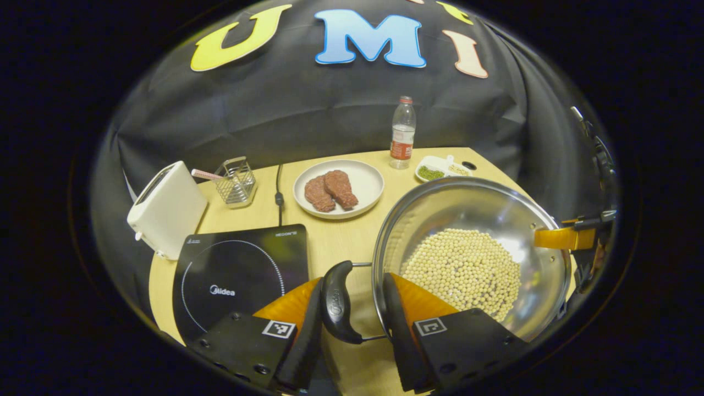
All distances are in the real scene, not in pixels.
Straight-line distance, the spot at [230, 202] to the spot at [381, 212]: 0.374 m.
The camera sees the spot at [319, 225] at a depth of 0.346 m.
Straight-line distance, the spot at [285, 278] to the spot at [310, 171]: 0.327 m.
The distance between the lens and the spot at [313, 133] is 0.505 m.
The spot at [230, 202] has a depth from the camera of 0.372 m.
Looking at the spot at [381, 212] and the spot at [330, 116], what sits nearer the lens is the spot at [381, 212].
The spot at [319, 225] and the spot at [313, 133] sit about 0.338 m from each other.
From the camera's viewpoint, the closer of the spot at [285, 278] and the spot at [310, 171] is the spot at [285, 278].
